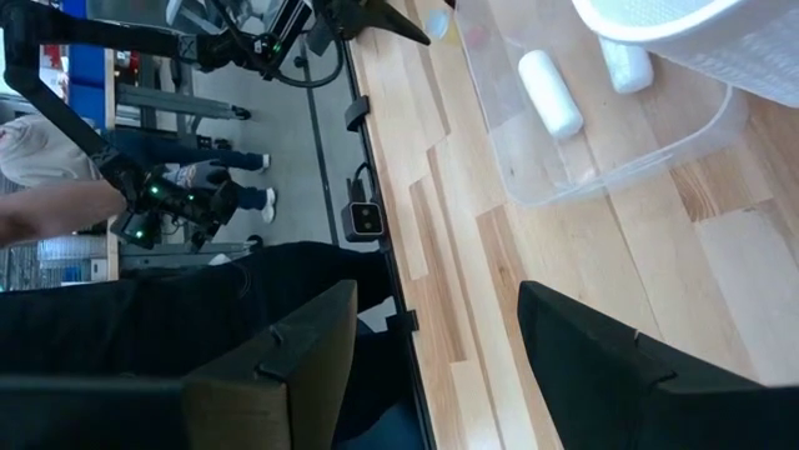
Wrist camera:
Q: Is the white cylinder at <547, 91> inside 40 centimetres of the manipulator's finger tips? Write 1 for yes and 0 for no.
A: 1
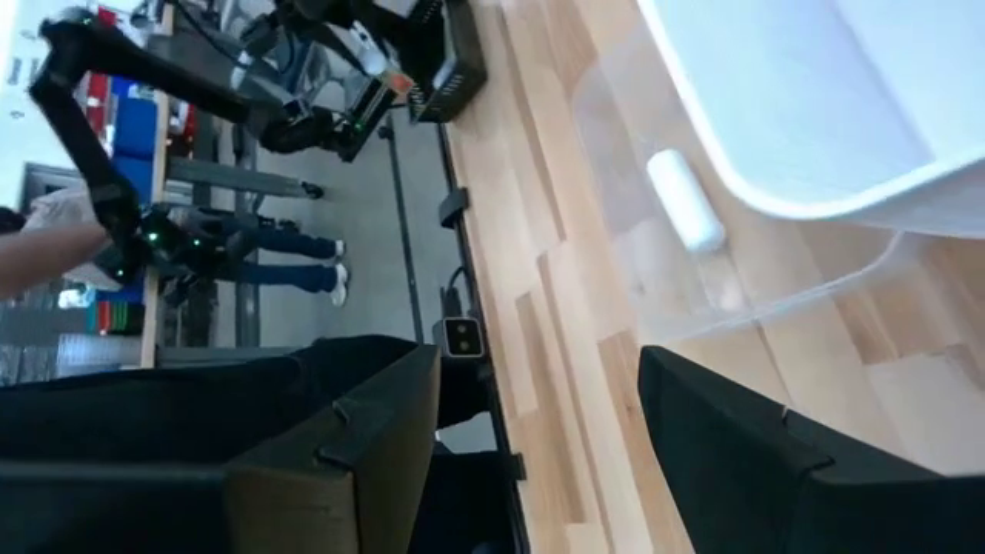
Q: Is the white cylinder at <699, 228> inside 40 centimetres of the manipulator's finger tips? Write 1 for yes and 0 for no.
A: 1
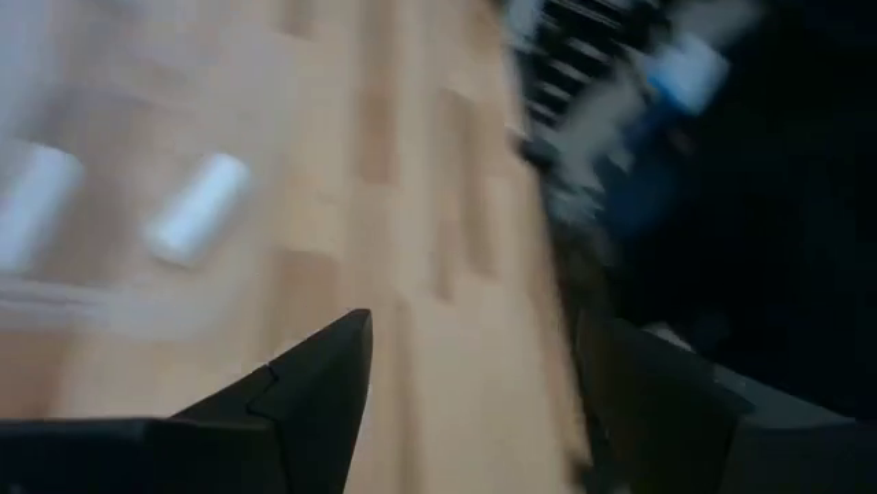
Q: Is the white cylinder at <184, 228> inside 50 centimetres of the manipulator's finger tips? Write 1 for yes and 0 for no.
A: 1
